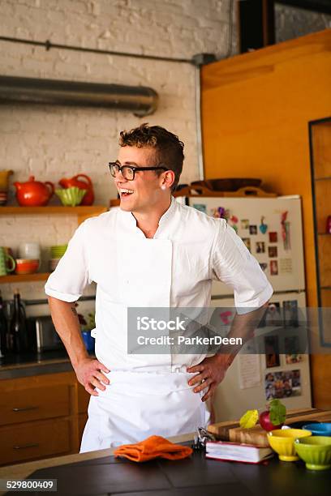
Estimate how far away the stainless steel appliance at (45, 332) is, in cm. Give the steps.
Edge pixels: (41, 316), (48, 352)
Physical size ~ 21.6 cm
Size in the image = sqrt((48 - 41)**2 + (352 - 316)**2) = 37 px
Focal length ~ 710 px
Depth = focal length * physical size / size in the image = 710 * 21.6 / 37 = 414.5 cm
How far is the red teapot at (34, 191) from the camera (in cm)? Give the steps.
Edge pixels: (15, 191), (54, 191)
Physical size ~ 22.6 cm
Size in the image = 54 - 15 = 39 px
Depth = focal length * physical size / size in the image = 710 * 22.6 / 39 = 411.4 cm
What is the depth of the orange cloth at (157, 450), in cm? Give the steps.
Edge pixels: (113, 452), (191, 447)
Physical size ~ 20.3 cm
Size in the image = sqrt((191 - 113)**2 + (452 - 447)**2) = 78 px
Depth = focal length * physical size / size in the image = 710 * 20.3 / 78 = 184.8 cm
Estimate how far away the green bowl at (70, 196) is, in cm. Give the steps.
Edge pixels: (55, 192), (86, 192)
Physical size ~ 18.7 cm
Size in the image = 86 - 55 = 31 px
Depth = focal length * physical size / size in the image = 710 * 18.7 / 31 = 428.3 cm
